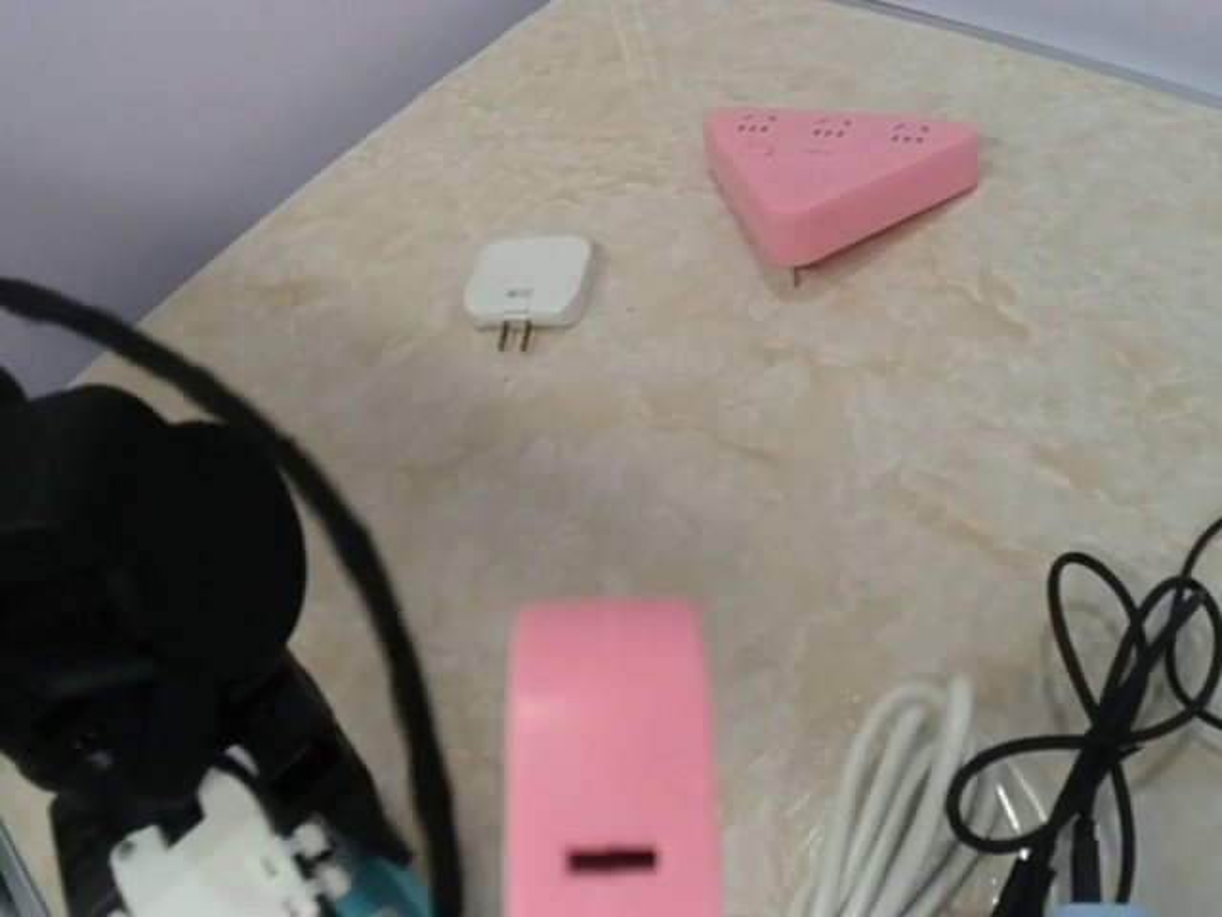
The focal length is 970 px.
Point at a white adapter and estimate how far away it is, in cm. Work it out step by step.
Location: (527, 285)
Opposite edges: (464, 293), (589, 293)
Apparent span = 589 - 464 = 125 px
Physical span: about 6.8 cm
Distance = focal length * physical span / apparent span = 970 * 6.8 / 125 = 52.8 cm
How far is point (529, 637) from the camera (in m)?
0.084
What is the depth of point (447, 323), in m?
0.525
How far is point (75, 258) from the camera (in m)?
0.604
